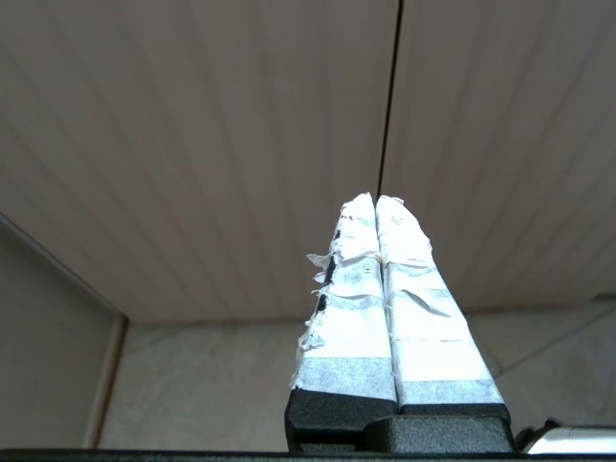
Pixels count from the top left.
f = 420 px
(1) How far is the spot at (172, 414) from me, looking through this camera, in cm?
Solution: ~73 centimetres
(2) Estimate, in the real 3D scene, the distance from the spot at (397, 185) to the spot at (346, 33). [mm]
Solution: ~180 millimetres
